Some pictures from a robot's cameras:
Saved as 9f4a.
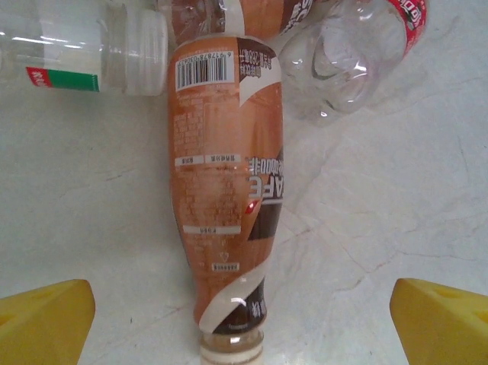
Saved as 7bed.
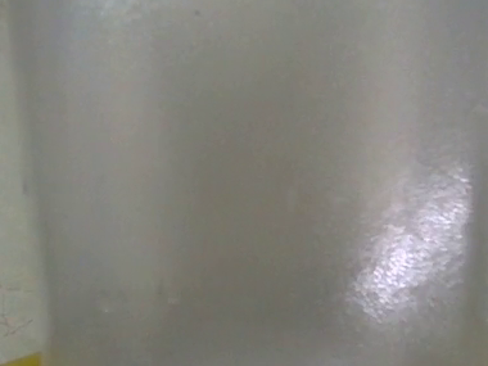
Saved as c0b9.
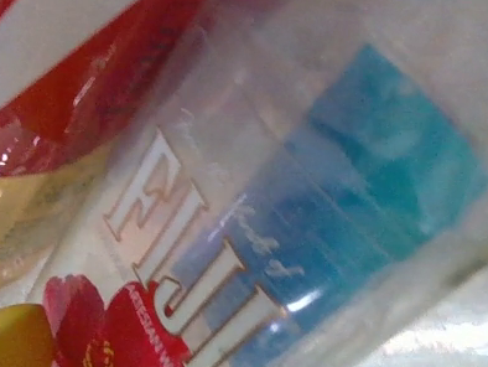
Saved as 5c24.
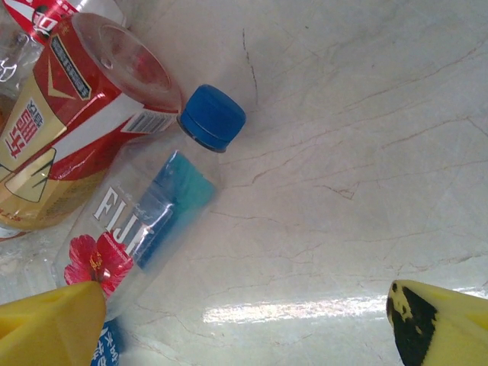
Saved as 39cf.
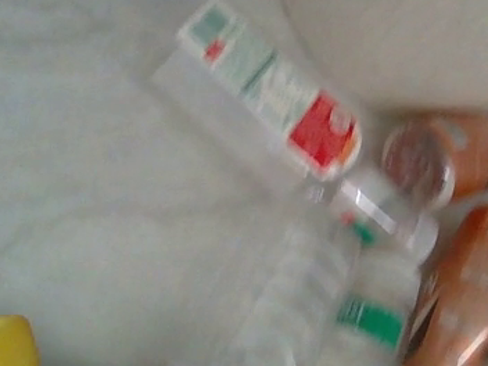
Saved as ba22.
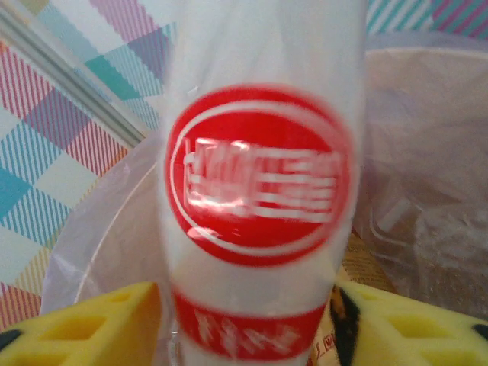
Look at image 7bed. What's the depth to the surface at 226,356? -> 5.6 centimetres
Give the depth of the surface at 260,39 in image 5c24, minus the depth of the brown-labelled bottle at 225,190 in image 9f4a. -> 4.5 centimetres
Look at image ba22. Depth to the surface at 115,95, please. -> 57.0 centimetres
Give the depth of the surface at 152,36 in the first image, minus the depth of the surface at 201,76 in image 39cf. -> -14.9 centimetres
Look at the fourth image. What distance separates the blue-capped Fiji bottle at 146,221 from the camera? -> 15.2 centimetres
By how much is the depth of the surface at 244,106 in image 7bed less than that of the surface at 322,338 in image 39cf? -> 24.0 centimetres
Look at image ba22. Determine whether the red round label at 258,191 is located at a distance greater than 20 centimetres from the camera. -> No
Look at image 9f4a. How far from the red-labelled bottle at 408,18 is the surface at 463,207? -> 17.5 centimetres
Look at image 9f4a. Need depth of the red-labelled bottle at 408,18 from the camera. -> 18.3 centimetres
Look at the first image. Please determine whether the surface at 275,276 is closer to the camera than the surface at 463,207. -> Yes
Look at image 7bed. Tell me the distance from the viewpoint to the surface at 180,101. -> 5.4 centimetres
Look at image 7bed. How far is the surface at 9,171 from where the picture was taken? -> 10.3 centimetres
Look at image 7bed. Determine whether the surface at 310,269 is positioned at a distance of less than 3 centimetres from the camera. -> No
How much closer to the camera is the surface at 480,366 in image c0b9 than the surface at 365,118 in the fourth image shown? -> 4.5 centimetres
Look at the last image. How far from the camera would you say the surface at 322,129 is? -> 6.7 centimetres
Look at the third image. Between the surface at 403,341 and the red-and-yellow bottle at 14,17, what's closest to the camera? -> The red-and-yellow bottle at 14,17
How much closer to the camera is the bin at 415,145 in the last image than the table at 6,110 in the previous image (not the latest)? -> 10.8 centimetres
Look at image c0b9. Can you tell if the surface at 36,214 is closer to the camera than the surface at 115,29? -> No
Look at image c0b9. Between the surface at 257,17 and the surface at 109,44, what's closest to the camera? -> The surface at 109,44
